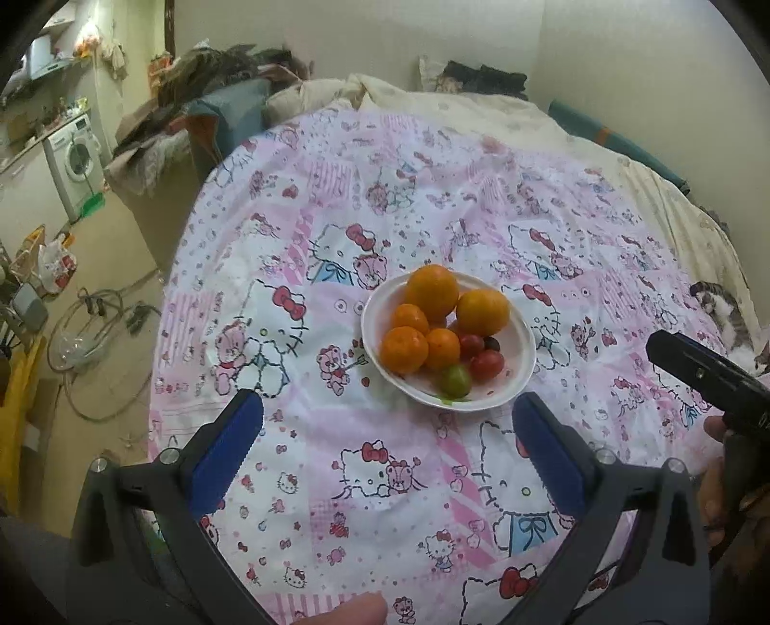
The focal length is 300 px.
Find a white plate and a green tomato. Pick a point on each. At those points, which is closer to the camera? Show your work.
White plate: pixel (517, 341), depth: about 32.6 cm
Green tomato: pixel (455, 382), depth: about 27.1 cm
Comparison: 27.1 < 32.6
Answer: green tomato
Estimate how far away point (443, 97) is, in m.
1.096
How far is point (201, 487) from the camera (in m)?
0.057
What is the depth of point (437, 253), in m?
0.407
